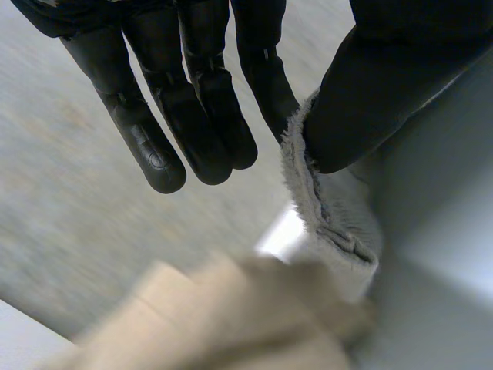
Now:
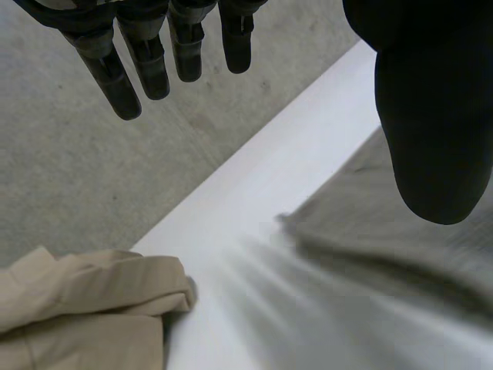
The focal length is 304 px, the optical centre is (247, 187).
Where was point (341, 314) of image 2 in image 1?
out of view
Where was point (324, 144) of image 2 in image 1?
out of view
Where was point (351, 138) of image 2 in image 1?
out of view
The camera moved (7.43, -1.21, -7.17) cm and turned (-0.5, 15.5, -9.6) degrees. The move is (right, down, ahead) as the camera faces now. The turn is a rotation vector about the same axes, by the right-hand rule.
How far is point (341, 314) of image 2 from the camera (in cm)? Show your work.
Same point in image 1: out of view, so can't triangulate
Estimated depth ≈ 21.0 cm
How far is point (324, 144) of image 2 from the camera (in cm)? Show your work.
Same point in image 1: out of view, so can't triangulate
Estimated depth ≈ 43.1 cm
